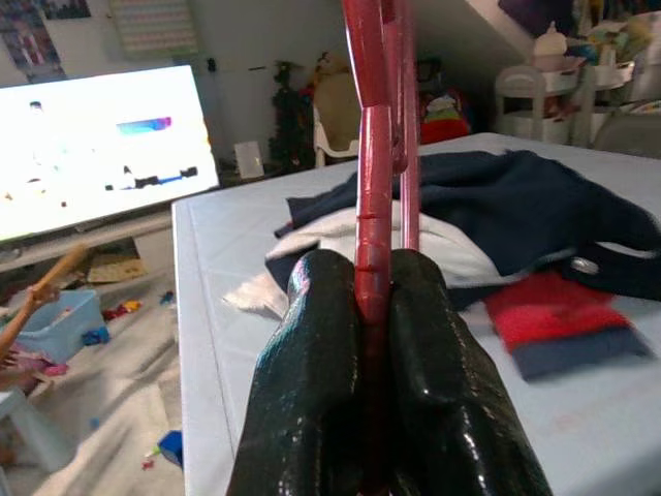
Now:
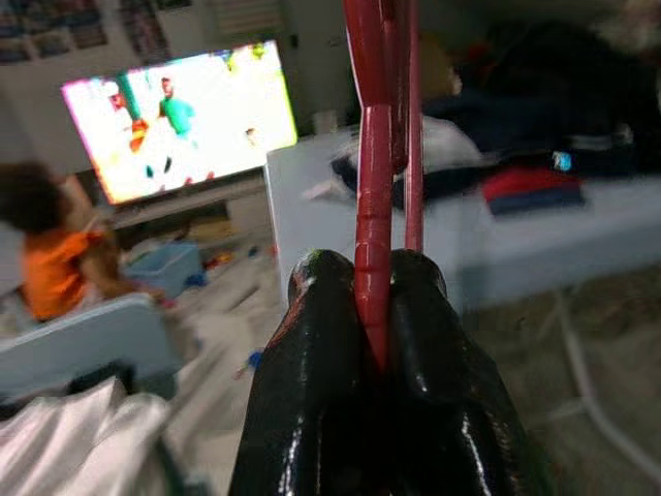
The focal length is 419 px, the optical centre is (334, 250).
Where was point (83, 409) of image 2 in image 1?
out of view
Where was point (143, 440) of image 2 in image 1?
out of view
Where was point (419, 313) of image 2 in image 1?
on the gripper
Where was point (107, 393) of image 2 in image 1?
out of view
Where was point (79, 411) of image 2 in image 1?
out of view
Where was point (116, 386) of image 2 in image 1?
out of view
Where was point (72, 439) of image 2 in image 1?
out of view
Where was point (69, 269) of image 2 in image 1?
out of view
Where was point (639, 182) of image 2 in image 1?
out of view
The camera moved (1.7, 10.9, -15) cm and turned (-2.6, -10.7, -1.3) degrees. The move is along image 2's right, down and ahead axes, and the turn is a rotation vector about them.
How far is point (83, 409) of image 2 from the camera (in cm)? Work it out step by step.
Match in image 1: out of view, so can't triangulate
Estimated depth ≈ 42.8 cm
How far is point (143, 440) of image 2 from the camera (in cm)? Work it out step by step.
Match in image 1: out of view, so can't triangulate
Estimated depth ≈ 39.3 cm
